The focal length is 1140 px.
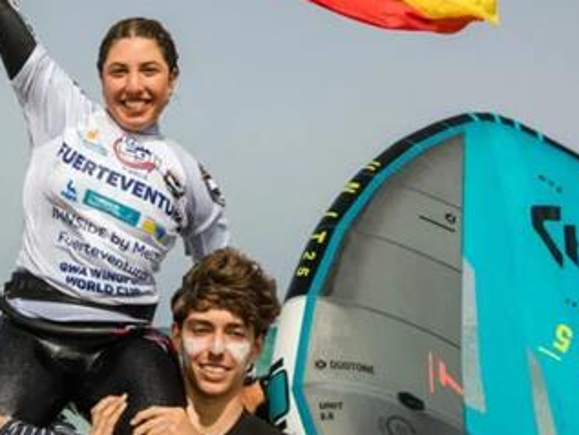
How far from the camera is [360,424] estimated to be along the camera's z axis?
12.5ft

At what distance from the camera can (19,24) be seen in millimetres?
3187

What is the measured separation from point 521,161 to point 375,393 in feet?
4.54

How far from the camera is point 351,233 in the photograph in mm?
4226

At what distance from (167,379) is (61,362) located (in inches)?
11.5

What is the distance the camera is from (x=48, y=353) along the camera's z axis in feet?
9.78

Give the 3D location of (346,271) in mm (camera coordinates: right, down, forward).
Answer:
(197, 189, 4121)

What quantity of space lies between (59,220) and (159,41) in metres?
0.56

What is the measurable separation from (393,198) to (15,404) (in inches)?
78.2

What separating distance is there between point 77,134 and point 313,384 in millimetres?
1205

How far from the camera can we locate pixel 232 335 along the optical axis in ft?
9.41

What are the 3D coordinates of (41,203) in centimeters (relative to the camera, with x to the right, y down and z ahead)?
(-68, -4, 309)

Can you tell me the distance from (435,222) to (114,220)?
182cm

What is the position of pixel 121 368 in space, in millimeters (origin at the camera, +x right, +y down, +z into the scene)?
(-435, 390, 2962)

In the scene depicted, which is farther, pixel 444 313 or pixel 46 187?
pixel 444 313

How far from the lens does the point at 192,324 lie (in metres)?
2.87

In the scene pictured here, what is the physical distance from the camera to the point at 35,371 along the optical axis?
116 inches

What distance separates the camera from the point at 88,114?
312 cm

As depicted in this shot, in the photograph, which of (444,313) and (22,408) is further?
(444,313)

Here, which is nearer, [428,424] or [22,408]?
[22,408]

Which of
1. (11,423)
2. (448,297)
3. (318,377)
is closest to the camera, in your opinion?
(11,423)

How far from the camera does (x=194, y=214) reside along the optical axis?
10.7 ft

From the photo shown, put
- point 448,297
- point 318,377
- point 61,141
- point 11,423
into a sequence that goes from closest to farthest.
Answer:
point 11,423, point 61,141, point 318,377, point 448,297
